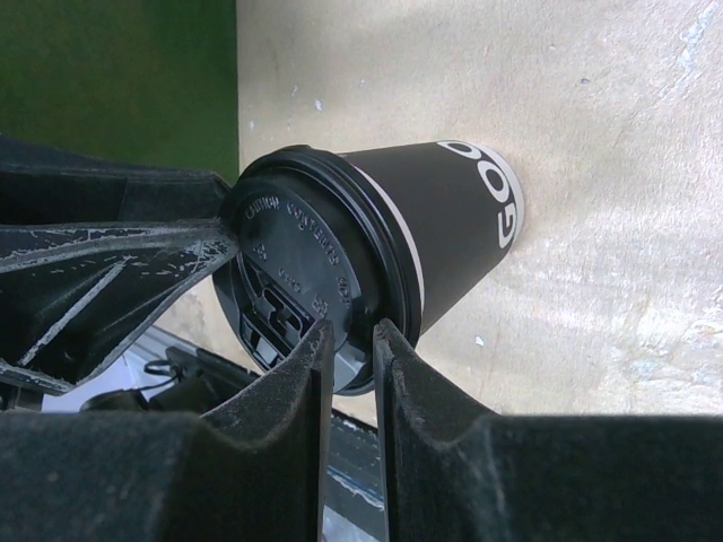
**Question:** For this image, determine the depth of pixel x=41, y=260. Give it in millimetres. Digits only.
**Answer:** 137

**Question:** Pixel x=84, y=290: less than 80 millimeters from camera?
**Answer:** nope

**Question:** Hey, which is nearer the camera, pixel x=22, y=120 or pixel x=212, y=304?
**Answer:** pixel x=22, y=120

